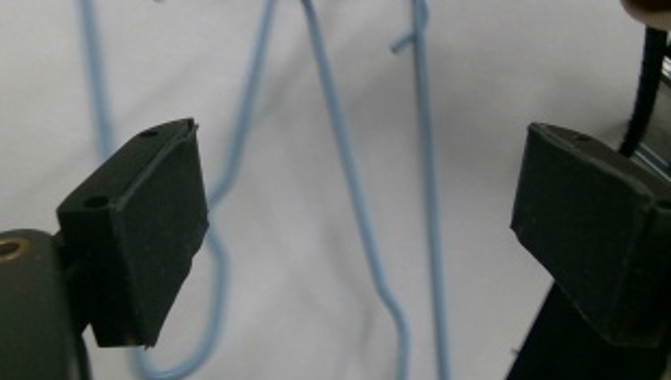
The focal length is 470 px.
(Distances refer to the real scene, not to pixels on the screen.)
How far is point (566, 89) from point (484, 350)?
19.0 centimetres

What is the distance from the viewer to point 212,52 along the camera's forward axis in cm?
24.6

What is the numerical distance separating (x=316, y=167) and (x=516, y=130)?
0.437 ft

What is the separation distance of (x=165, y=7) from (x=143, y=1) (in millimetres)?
11

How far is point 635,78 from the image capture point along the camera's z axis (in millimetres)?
338

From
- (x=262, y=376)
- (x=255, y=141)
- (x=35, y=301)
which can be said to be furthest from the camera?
(x=255, y=141)

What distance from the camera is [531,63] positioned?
1.032 feet

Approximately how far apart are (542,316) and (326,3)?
0.23 metres

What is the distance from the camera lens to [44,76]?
0.704 feet

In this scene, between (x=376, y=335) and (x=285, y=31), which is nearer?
(x=376, y=335)

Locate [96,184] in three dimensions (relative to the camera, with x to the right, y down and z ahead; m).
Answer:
(-0.041, -0.001, 0.080)

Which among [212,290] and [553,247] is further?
[212,290]

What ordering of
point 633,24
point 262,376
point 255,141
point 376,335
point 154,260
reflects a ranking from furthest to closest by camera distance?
point 633,24 → point 255,141 → point 376,335 → point 262,376 → point 154,260

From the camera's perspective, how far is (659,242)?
7.4 cm

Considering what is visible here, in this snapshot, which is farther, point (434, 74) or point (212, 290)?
point (434, 74)

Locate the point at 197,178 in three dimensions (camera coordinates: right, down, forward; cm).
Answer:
(-3.2, -0.3, 10.7)

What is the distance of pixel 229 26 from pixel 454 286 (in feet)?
0.59

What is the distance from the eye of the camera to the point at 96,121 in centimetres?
21.3

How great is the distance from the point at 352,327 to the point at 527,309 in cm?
9.5

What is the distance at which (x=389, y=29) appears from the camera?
0.29 m

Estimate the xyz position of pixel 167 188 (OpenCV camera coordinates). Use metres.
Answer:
(-0.033, 0.000, 0.091)

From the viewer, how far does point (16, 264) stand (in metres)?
0.07

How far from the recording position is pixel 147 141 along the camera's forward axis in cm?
9.6
